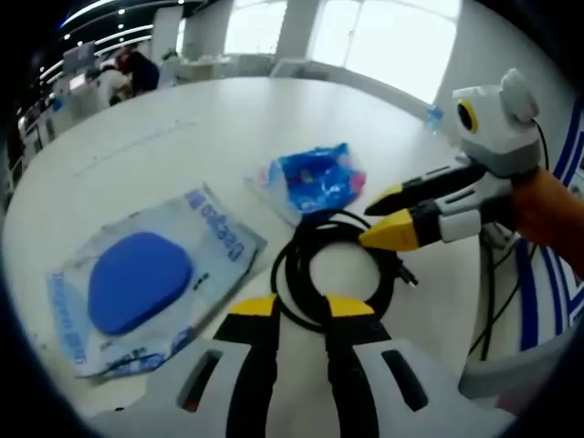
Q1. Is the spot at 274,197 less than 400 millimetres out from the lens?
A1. Yep

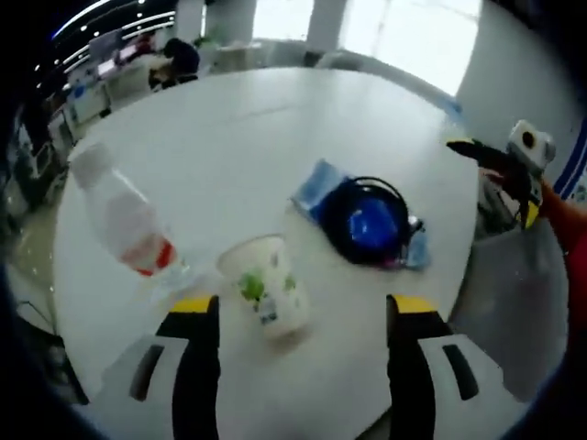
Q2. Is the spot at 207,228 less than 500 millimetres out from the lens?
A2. Yep

